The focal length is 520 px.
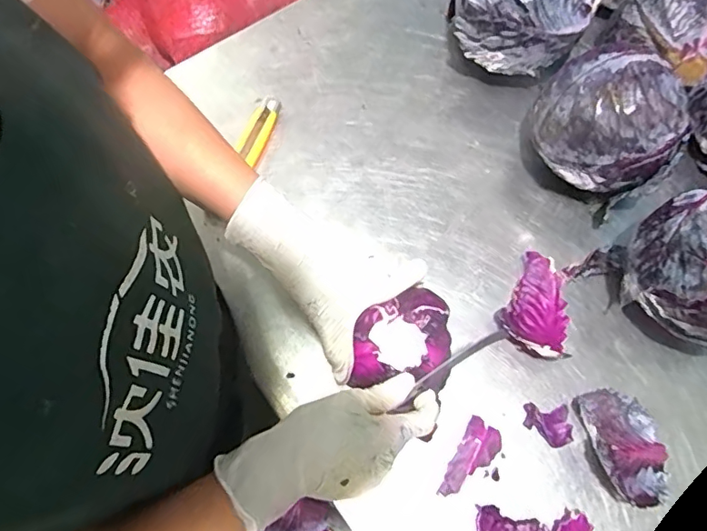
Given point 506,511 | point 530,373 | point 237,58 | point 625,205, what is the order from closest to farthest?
point 506,511 < point 530,373 < point 625,205 < point 237,58

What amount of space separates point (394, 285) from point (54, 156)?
0.248 metres

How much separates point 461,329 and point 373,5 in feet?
1.428

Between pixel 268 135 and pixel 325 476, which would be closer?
pixel 325 476

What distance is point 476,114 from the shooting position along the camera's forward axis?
2.034 feet

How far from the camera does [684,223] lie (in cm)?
44.4

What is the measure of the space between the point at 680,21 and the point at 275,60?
17.38 inches

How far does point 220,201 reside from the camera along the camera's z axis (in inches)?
14.61

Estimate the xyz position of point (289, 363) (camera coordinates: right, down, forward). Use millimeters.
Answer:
(-62, 94, 503)

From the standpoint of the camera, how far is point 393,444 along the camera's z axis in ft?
1.186

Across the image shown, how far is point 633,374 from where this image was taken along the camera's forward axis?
50.9cm

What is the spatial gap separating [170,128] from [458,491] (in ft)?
1.255

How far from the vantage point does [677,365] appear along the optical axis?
51.4 centimetres

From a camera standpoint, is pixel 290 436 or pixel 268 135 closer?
pixel 290 436

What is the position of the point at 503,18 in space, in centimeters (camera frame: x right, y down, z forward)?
(15.4, -25.3, 53.4)

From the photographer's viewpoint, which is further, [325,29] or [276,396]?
[325,29]

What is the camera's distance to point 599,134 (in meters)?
0.479

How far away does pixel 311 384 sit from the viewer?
500mm

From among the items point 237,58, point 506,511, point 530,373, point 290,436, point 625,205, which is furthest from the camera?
point 237,58

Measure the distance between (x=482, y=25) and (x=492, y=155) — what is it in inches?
5.40

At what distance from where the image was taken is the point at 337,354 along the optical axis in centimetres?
40.5

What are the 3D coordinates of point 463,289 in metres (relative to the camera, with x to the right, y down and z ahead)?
(0.113, 0.025, 0.537)

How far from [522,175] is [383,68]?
214 millimetres
